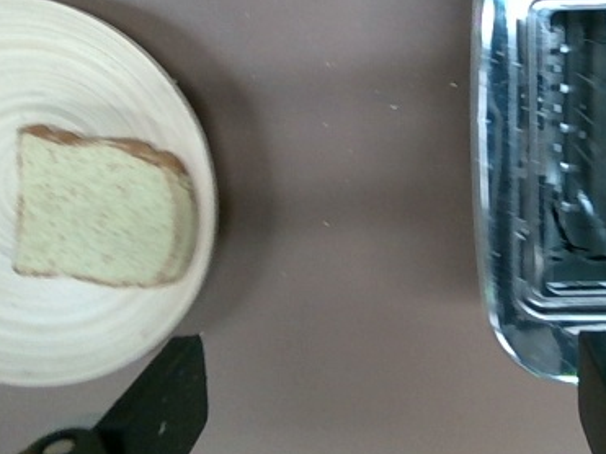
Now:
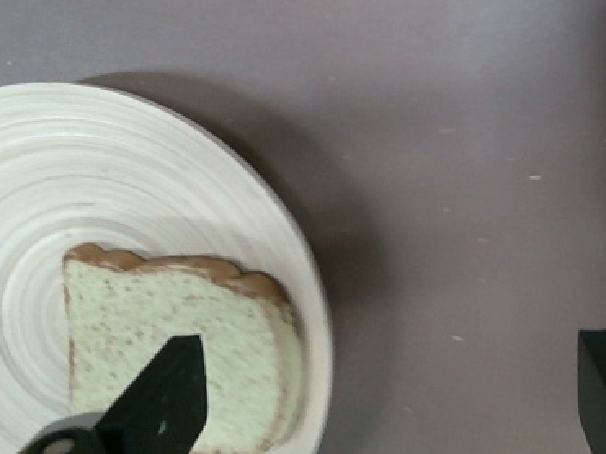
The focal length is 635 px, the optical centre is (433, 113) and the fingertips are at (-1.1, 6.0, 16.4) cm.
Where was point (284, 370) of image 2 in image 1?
[178, 222]
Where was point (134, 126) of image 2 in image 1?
[81, 35]
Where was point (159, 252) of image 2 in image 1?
[91, 133]
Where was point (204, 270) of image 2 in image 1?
[125, 145]
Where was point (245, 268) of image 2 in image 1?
[156, 148]
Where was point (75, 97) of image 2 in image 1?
[37, 8]
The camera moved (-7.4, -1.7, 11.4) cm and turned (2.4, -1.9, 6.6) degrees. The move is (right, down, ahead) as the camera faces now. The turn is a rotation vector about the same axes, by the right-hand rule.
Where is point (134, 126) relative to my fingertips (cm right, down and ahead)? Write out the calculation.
Match in image 1: (81, 35)
Lens distortion: small, but the parallax is too slight for a reliable depth
Depth ~ 34.0 cm
Right of the camera = (x - centre x) * depth / focal length = (134 - 433) * 34.0 / 635 = -16.0 cm
Down from the camera = (y - centre y) * depth / focal length = (126 - 113) * 34.0 / 635 = 0.7 cm
From the fingertips = (right, down, depth) - fingertips = (-16.0, 0.7, 34.0) - (-1.1, 6.0, 16.4) = (-14.9, -5.3, 17.6) cm
Would the fingertips close on that exact spot? no
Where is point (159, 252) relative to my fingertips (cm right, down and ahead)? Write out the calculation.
Match in image 1: (91, 133)
Lens distortion: small
Without the rotation = (91, 133) rotated by (-2.4, 1.9, -6.6) degrees = (123, 197)
Shift in y = 197 - 252 = -55 px
Pixels from centre = 197 - 113 = 84 px
Depth = (focal length * move down - pixels from centre * move ahead) / shift = (635 * (-1.7) - 84 * 11.4) / (-55) = (-1079.5 - 957.6) / (-55) = -2037.1 / (-55) = 37.0 cm
Right of the camera ~ -16.2 cm
Down from the camera ~ 8.2 cm
From the fingertips = (right, down, depth) - fingertips = (-16.2, 8.2, 37.0) - (-1.1, 6.0, 16.4) = (-15.1, 2.2, 20.6) cm
Would the fingertips close on that exact spot? no
